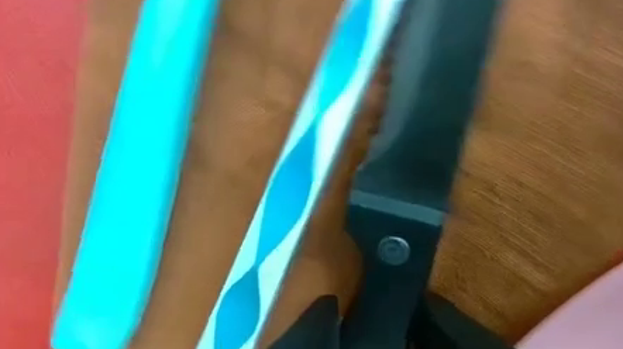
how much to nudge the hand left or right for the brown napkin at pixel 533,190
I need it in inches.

Around 1.0 in to the right.

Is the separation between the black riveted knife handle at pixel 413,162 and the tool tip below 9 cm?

Yes.

